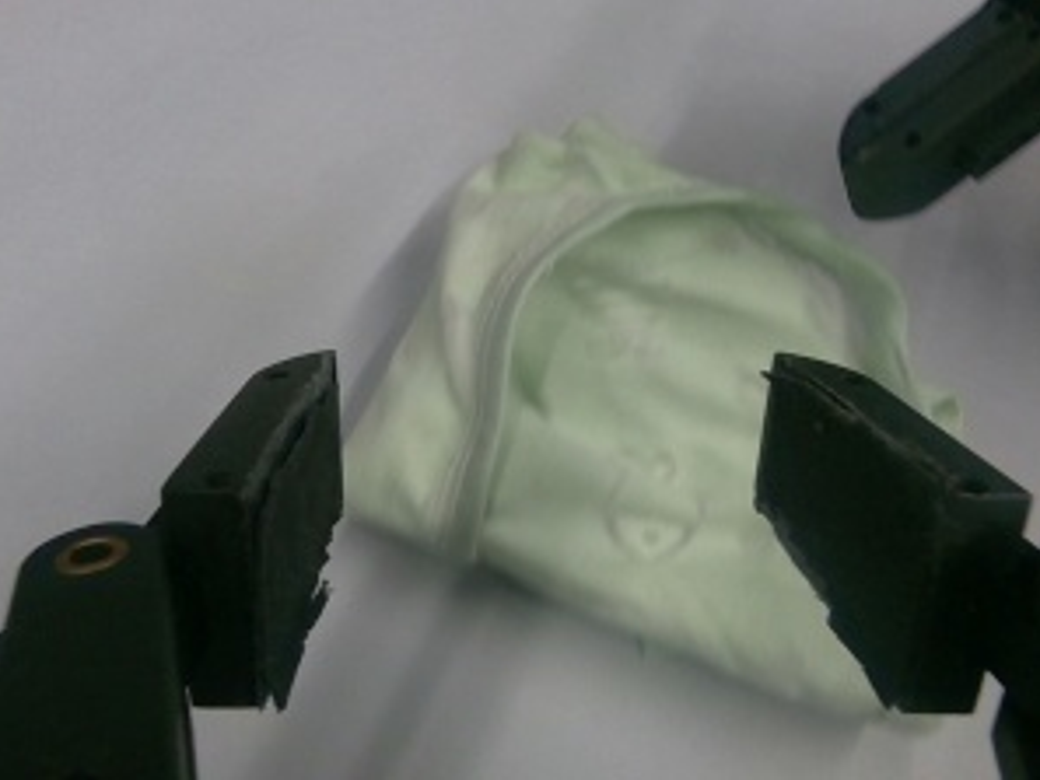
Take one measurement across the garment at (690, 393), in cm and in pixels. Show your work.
Real span ≈ 10.0 cm
Opposite edges: (595, 617), (771, 205)
Apparent span = √((771 - 595)² + (617 - 205)²) = 448 px
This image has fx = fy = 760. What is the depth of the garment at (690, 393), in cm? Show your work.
Distance = focal length × real span / apparent span = 760 × 10.0 / 448 = 17.0 cm
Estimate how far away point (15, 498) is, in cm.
15.6
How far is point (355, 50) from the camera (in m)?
0.246
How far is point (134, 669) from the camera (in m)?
0.054
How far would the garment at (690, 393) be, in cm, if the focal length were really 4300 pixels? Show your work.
Distance = focal length × real span / apparent span = 4300 × 10.0 / 448 = 96.0 cm
